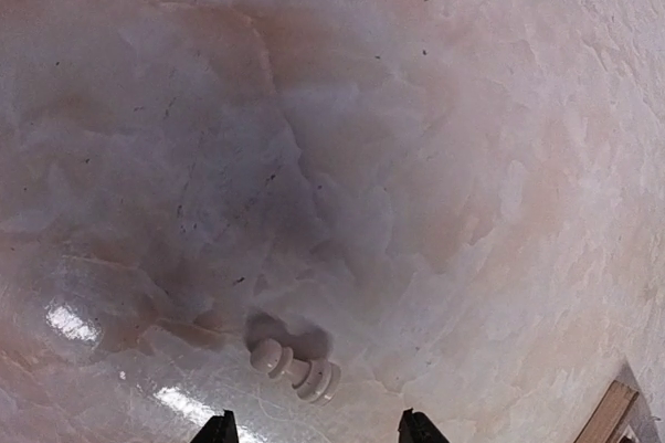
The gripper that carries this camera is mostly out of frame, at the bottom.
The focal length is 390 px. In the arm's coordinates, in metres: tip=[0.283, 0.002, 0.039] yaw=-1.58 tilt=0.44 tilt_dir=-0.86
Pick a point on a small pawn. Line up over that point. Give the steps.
Small pawn: at (315, 379)
Where the gripper would land: (282, 373)
Offset right in the picture: about 0.012 m
Offset up in the picture: about -0.005 m
Picture right, in the arm's axes = (cos(yaw), sin(yaw)) = (cos(-1.58), sin(-1.58)) = (-0.009, -1.000)
Picture up, in the arm's axes = (-sin(yaw), cos(yaw)) = (1.000, -0.009)
Move = offset right * picture right + offset up * picture up = 0.012 * (-0.009, -1.000) + (-0.005) * (1.000, -0.009) = (-0.005, -0.012) m
New position = tip + move = (0.283, 0.002) + (-0.005, -0.012) = (0.278, -0.010) m
Distance to move = sqrt((-0.005)^2 + (-0.012)^2) = 0.013 m
Lined up before moving (within 0.02 m)? 0.013 < 0.02, so yes
